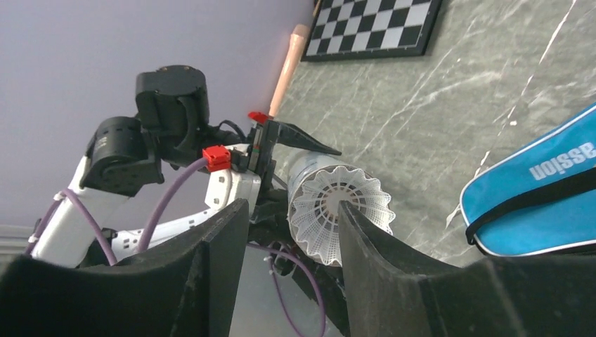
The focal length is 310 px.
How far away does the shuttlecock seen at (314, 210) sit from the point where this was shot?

19.7 cm

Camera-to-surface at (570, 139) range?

31.2 cm

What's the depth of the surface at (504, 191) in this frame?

34.4 cm

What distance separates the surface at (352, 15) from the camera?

60.5 cm

